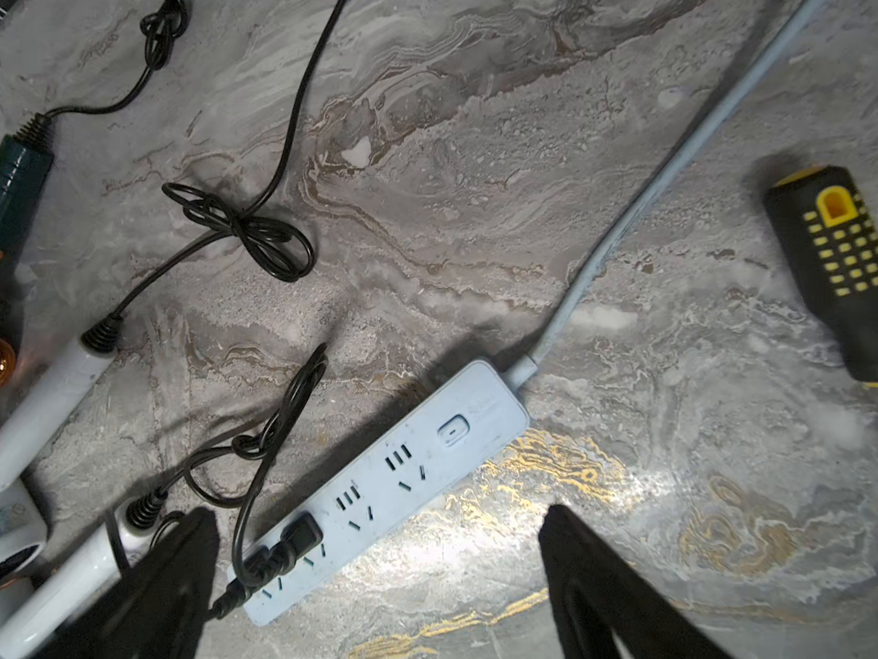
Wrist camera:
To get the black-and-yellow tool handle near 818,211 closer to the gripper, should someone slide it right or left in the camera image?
Left
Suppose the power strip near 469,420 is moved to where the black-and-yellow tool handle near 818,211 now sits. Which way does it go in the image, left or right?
Right
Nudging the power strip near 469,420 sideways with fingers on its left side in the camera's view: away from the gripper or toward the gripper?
Away from the gripper
